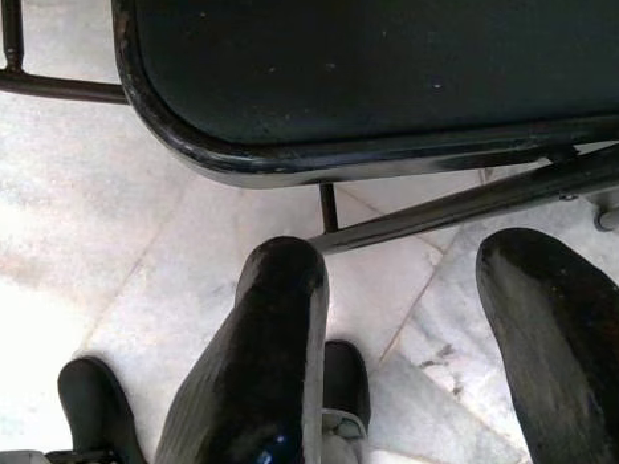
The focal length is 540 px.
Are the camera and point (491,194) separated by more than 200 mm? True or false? true
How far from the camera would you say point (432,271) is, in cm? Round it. 65
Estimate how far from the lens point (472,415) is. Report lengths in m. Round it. 0.64
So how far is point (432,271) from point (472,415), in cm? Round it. 18
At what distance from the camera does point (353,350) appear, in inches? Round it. 26
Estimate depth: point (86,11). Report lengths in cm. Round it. 71
